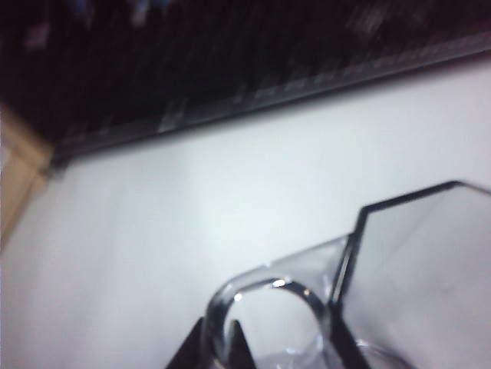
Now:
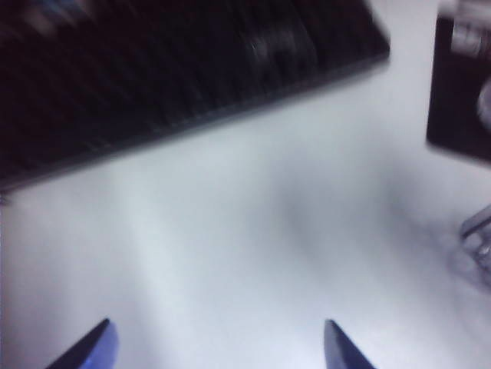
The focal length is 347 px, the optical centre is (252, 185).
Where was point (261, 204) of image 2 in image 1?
[380, 194]
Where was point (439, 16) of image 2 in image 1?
out of view
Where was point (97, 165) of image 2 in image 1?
[166, 143]
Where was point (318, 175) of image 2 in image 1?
[463, 163]
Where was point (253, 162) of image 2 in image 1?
[363, 145]
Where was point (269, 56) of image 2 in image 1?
[382, 23]
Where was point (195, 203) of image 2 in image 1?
[284, 188]
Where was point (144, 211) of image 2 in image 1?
[216, 194]
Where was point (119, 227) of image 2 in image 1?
[182, 210]
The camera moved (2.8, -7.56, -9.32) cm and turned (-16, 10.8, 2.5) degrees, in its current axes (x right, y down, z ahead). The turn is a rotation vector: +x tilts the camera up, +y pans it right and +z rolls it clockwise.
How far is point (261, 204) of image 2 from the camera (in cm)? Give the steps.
Match in image 1: (380, 194)
Lens distortion: small
With the camera's turn undone = (380, 194) rotated by (16, -10.8, -2.5) degrees = (311, 93)
Shift in y = 93 − 204 = -111 px
Pixels from centre = 93 − 185 = -92 px
Depth = (focal length × move down − pixels from centre × move ahead) / shift = (347 × (-7.56) − (-92) × (-9.32)) / (-111) = (-2623.32 − 857.44) / (-111) = -3480.76 / (-111) = 31.4 cm
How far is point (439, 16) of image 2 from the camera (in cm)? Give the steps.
Match in image 1: out of view, so can't triangulate
Depth ≈ 42.4 cm
